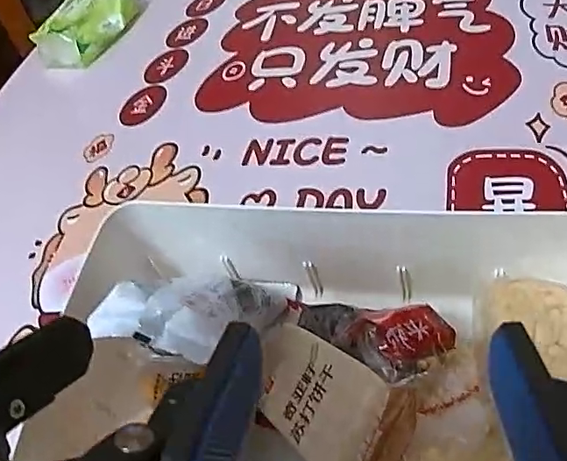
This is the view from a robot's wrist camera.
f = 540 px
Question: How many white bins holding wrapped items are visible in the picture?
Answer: There is one white bin.

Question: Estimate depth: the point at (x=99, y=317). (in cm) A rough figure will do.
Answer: 29

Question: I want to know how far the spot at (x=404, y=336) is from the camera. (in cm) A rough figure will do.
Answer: 26

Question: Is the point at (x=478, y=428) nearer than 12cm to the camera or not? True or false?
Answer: False

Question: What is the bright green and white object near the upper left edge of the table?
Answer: It is a soft, shiny plastic-wrapped package.

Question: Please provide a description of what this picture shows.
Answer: The picture shows a white bin of assorted wrapped snacks on a pale pink surface decorated with cartoons, Chinese characters and English words, with dark gripper parts in the foreground.

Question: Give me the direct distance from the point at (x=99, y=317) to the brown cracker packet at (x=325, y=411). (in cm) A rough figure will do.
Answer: 14

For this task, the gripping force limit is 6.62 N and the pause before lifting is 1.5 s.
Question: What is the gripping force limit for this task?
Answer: The gripping force limit is 6.62 N.

